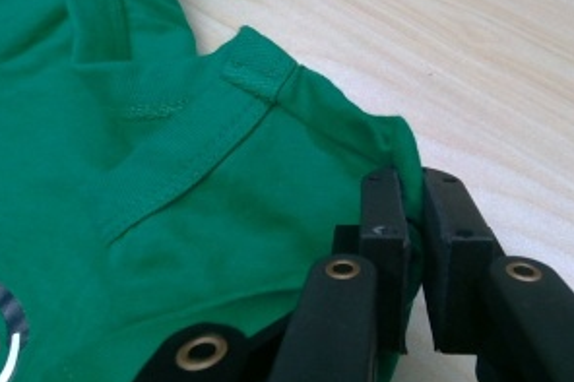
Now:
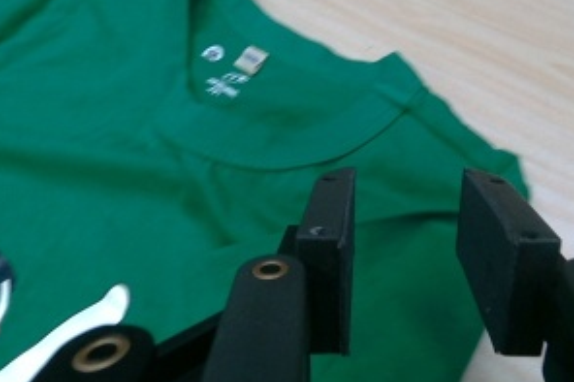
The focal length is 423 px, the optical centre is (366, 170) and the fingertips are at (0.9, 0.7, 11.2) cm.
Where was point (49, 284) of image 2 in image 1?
[62, 342]
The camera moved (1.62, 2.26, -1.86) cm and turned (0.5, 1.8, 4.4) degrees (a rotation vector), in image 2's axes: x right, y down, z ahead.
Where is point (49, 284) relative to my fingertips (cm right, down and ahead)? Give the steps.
In image 1: (62, 342)
Lens distortion: small
Corrected for the turn = (62, 342) rotated by (-0.5, -1.8, -4.4) degrees = (55, 374)
Shift in y = 374 − 284 = 90 px
Pixels from centre = 374 − 170 = 204 px
Depth = (focal length × move down − pixels from centre × move ahead) / shift = (423 × 2.26 − 204 × (-1.86)) / 90 = (955.98 − (-379.44)) / 90 = 1335.42 / 90 = 14.8 cm
Right of the camera ≈ -11.2 cm
Down from the camera ≈ 4.1 cm
Offset = (right, down, depth) − fingertips = (-11.2, 4.1, 14.8) − (0.9, 0.7, 11.2) = (-12.1, 3.4, 3.6) cm
Between the fingers? no
